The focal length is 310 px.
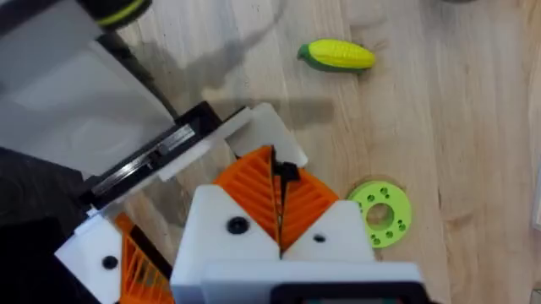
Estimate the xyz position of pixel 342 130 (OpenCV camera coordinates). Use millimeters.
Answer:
(88, -22, 398)

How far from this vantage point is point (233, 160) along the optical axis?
1.284 ft

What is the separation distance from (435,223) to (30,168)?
1405 mm

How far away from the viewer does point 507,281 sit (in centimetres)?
45.3

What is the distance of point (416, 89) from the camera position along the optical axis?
40.0cm

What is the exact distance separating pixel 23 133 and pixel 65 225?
137.5cm

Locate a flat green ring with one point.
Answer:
(381, 210)

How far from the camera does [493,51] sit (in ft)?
1.320

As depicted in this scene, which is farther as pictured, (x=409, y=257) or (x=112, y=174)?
(x=409, y=257)

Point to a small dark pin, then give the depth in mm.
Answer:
(287, 172), 178 mm

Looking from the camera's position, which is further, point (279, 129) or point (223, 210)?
point (279, 129)

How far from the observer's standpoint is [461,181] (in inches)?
16.69

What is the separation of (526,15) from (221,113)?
1.355 ft

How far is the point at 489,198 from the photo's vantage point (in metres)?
0.432

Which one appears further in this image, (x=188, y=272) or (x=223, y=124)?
(x=223, y=124)

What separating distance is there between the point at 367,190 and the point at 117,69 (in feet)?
1.078

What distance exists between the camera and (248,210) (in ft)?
0.490

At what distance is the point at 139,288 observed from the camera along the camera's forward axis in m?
0.219

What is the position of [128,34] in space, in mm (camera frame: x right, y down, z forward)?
(-169, -132, 360)
